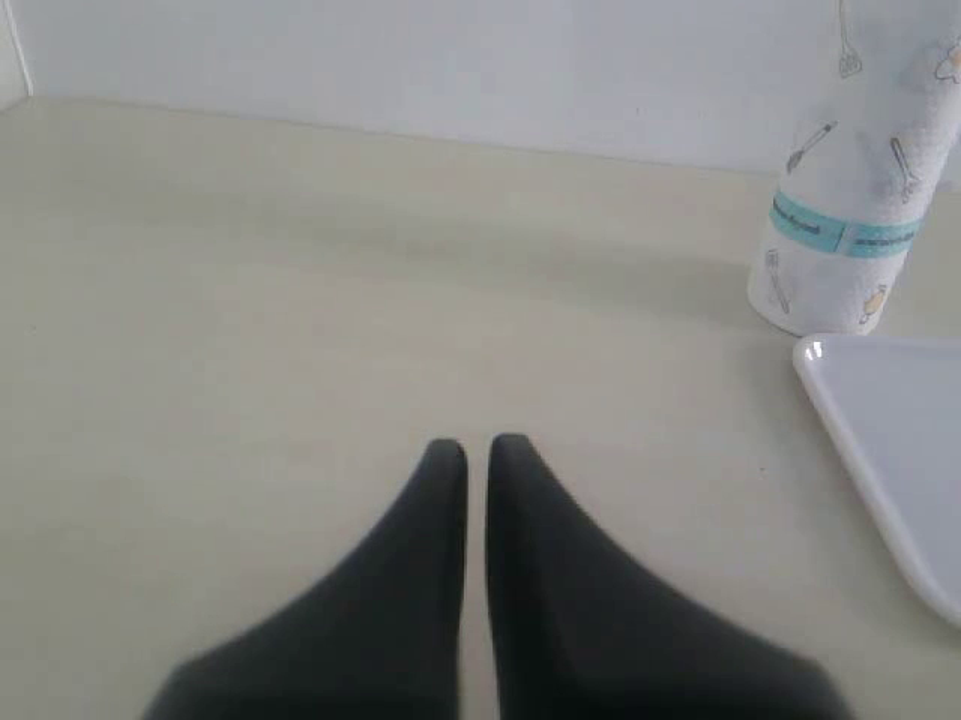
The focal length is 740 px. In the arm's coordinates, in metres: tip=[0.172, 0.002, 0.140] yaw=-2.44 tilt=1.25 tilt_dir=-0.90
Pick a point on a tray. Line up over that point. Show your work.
Tray: pixel (900, 450)
Where the gripper would land: below the image
Error right in the image ~ 0.215 m
Error up in the image ~ 0.166 m
Image right, in the arm's axes = (cos(yaw), sin(yaw)) = (cos(-2.44), sin(-2.44)) = (-0.764, -0.645)
Image up, in the arm's axes = (-sin(yaw), cos(yaw)) = (0.645, -0.764)
Move = error right * image right + error up * image up = 0.215 * (-0.764, -0.645) + 0.166 * (0.645, -0.764) = (-0.057, -0.265) m
Target = tip + move = (0.172, 0.002) + (-0.057, -0.265) = (0.115, -0.263) m
Distance to move = sqrt((-0.057)**2 + (-0.265)**2) = 0.271 m
Lined up before moving (within 0.02 m)? 0.271 >= 0.02, so no
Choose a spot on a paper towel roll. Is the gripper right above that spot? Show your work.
Paper towel roll: pixel (858, 210)
Where the gripper would land: below the image
Error right in the image ~ 0.212 m
Error up in the image ~ 0.278 m
Image right, in the arm's axes = (cos(yaw), sin(yaw)) = (cos(-2.44), sin(-2.44)) = (-0.764, -0.645)
Image up, in the arm's axes = (-sin(yaw), cos(yaw)) = (0.645, -0.764)
Move = error right * image right + error up * image up = 0.212 * (-0.764, -0.645) + 0.278 * (0.645, -0.764) = (0.017, -0.349) m
Target = tip + move = (0.172, 0.002) + (0.017, -0.349) = (0.189, -0.347) m
Distance to move = sqrt(0.017**2 + (-0.349)**2) = 0.349 m
Lined up (within 0.02 m)? 0.349 >= 0.02, so no
